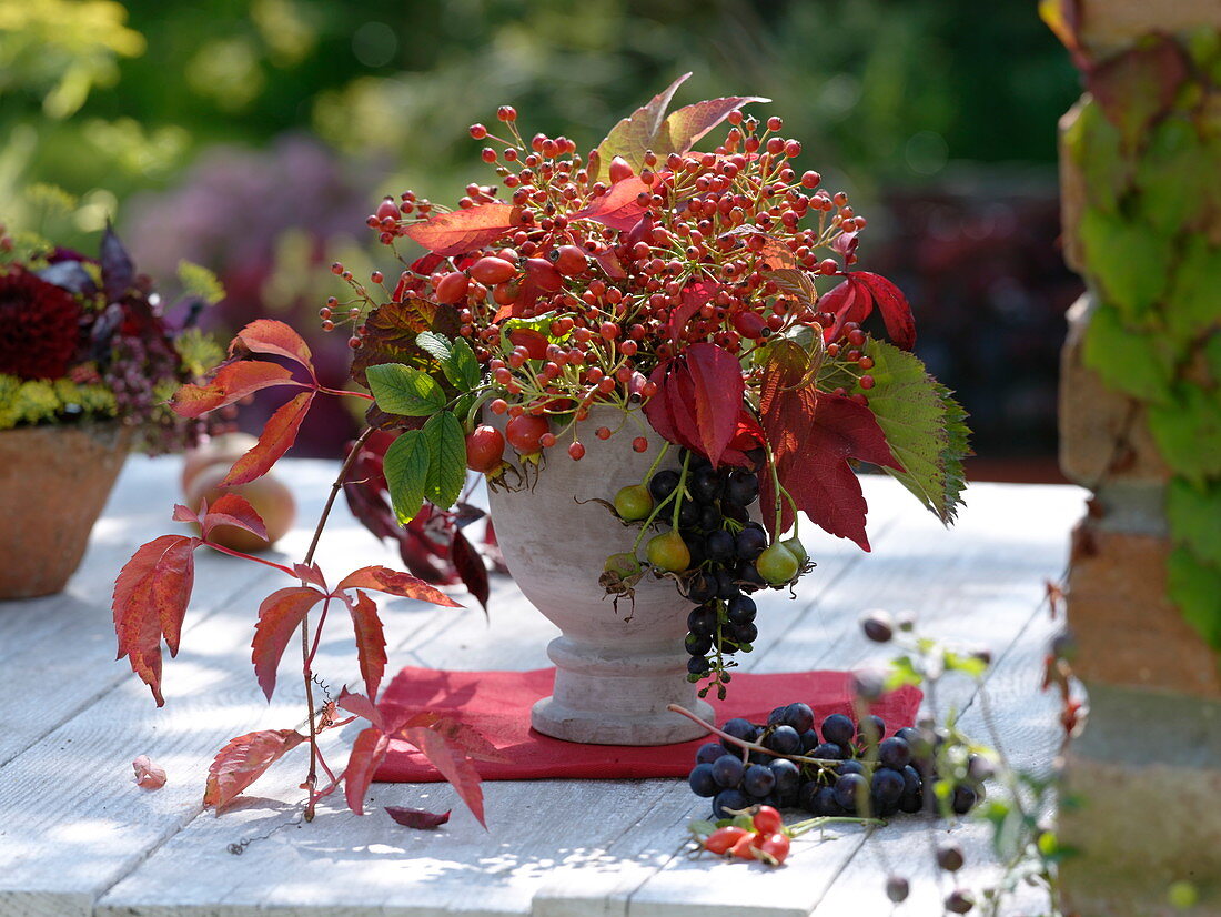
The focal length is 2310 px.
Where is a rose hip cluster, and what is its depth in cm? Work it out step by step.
Position in the image: (618, 268)
Opposite edges: (321, 315), (864, 223)
Size in the image = sqrt((864 - 321)^2 + (315 - 223)^2) = 551 px
Physical size ≈ 24.0 cm
Distance from the camera = focal length * physical size / size in the image = 2310 * 24.0 / 551 = 100.6 cm
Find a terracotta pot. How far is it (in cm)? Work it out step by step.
Position in the image: (572, 596)
Opposite edges: (562, 444), (633, 743)
Size in the image = sqrt((633 - 562)^2 + (743 - 444)^2) = 307 px
Physical size ≈ 14.0 cm
Distance from the camera = focal length * physical size / size in the image = 2310 * 14.0 / 307 = 105.3 cm
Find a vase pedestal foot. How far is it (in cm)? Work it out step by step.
Position in the image: (618, 696)
Opposite edges: (542, 698), (710, 706)
Size in the image = sqrt((710 - 542)^2 + (706 - 698)^2) = 168 px
Physical size ≈ 7.9 cm
Distance from the camera = focal length * physical size / size in the image = 2310 * 7.9 / 168 = 108.6 cm
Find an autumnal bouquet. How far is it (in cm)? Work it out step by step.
Position in the image: (554, 361)
Opposite edges: (121, 628), (854, 263)
Size in the image = sqrt((854 - 121)^2 + (628 - 263)^2) = 819 px
Physical size ≈ 35.8 cm
Distance from the camera = focal length * physical size / size in the image = 2310 * 35.8 / 819 = 101.0 cm
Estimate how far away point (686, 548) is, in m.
0.990
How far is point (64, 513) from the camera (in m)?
1.366
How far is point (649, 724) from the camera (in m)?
1.076
